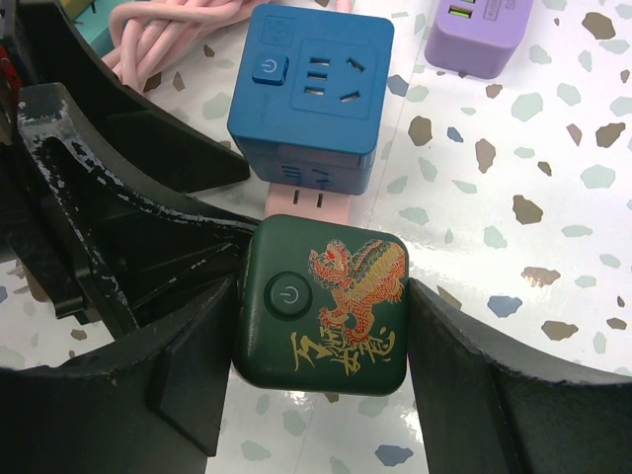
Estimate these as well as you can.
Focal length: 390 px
Which of the plug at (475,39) or the dark green cube at (323,318) could be slid left, as the camera sees it, without getting any closer to the other? The dark green cube.
Would the claim 'the dark green cube at (323,318) sits to the left of the plug from the camera's view' be accurate? Yes.
